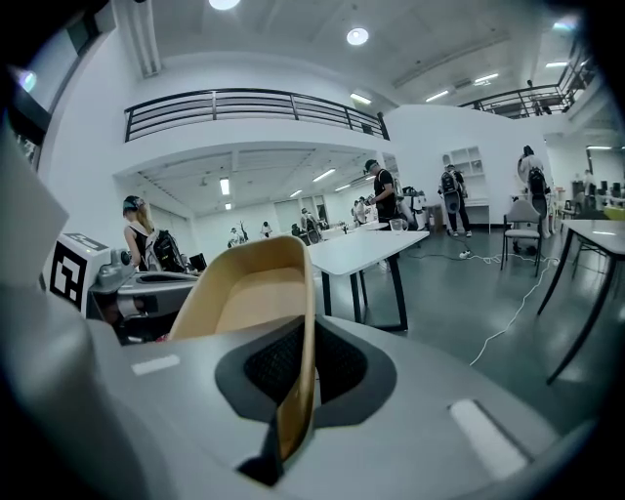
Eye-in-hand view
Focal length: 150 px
Operator: please estimate depth for the spot at pixel (436, 306)
Robot: About 1.11 meters from the camera.
Operator: How far away from the viewer does the spot at pixel (437, 307) sit?
Robot: Roughly 1.09 meters from the viewpoint.
Operator: Checking: how far is the spot at pixel (194, 265) from the spot at pixel (317, 145)?
Robot: Estimated: 5.12 meters.
Operator: Quick one: depth of the spot at pixel (328, 285)?
Robot: The depth is 1.10 meters.
Operator: Order the spot at pixel (260, 161) and the spot at pixel (317, 145) by distance to the camera: which is closest?
Robot: Closer: the spot at pixel (317, 145)
Operator: Would the spot at pixel (444, 228) be farther from the viewpoint than the spot at pixel (194, 265)?
Robot: no
